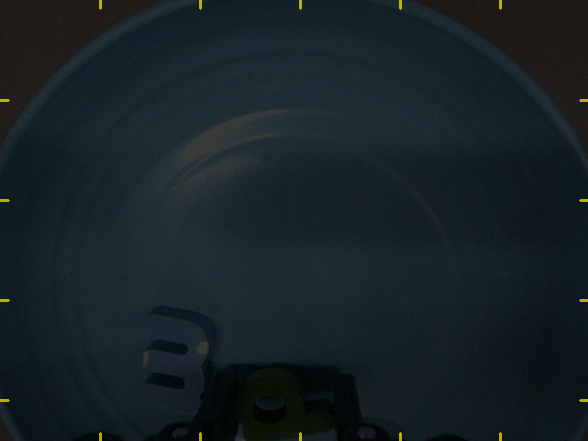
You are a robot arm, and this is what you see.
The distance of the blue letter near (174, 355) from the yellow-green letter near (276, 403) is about 40mm.
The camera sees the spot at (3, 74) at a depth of 156mm.
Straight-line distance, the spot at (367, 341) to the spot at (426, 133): 74mm.
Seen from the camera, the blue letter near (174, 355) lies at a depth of 155mm.
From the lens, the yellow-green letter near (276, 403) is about 151mm away.
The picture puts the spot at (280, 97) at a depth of 144mm.
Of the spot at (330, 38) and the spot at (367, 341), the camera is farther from the spot at (367, 341).
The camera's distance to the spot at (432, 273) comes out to 151mm.
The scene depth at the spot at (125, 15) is 151mm.
